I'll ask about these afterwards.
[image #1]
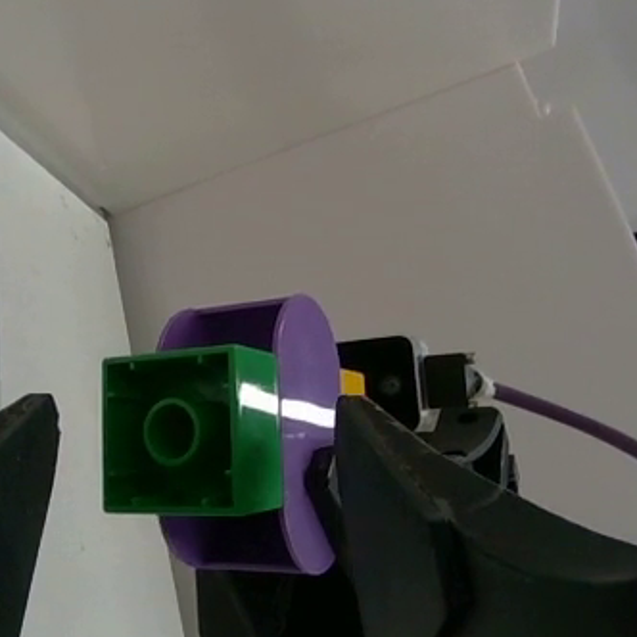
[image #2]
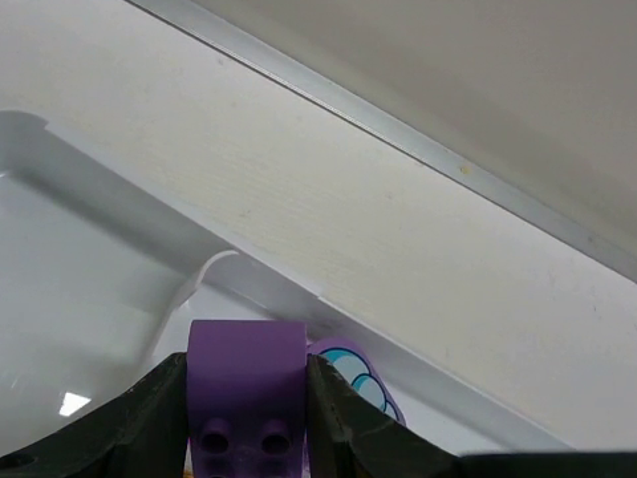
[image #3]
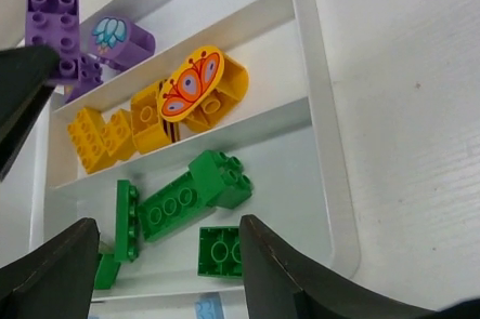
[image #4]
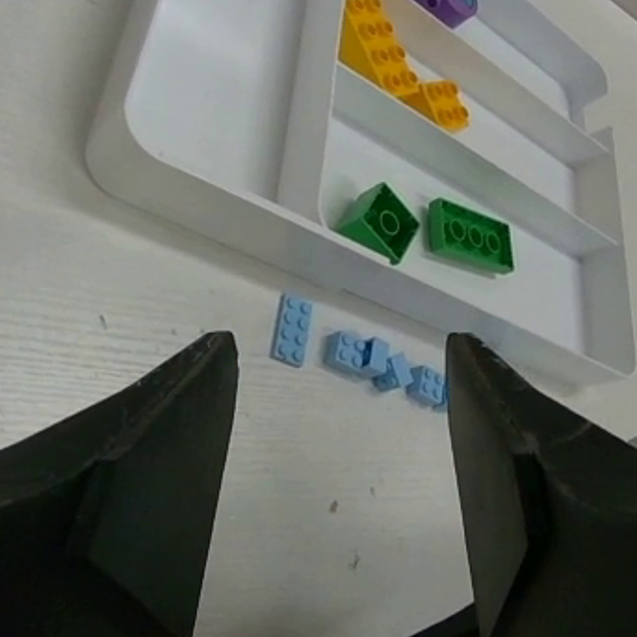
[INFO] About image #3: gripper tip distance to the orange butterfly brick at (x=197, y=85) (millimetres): 169
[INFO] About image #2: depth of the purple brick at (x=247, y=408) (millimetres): 137
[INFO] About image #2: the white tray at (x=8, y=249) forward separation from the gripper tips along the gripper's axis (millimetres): 59
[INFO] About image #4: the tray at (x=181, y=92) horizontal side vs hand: left
